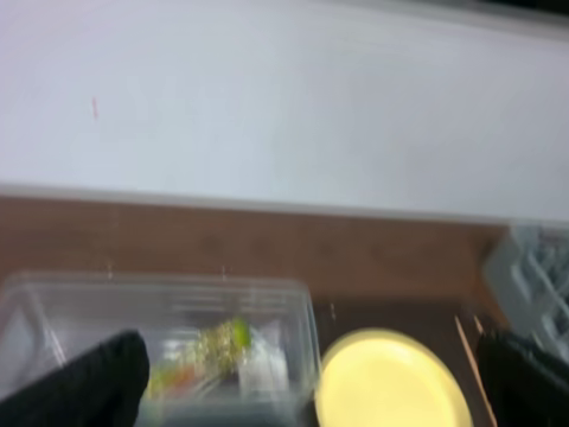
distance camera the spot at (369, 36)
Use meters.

0.549 m.

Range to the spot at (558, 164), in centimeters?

69.9 cm.

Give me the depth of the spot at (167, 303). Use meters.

0.466 m.

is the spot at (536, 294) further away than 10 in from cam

Yes.

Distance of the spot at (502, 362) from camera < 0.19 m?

Yes.

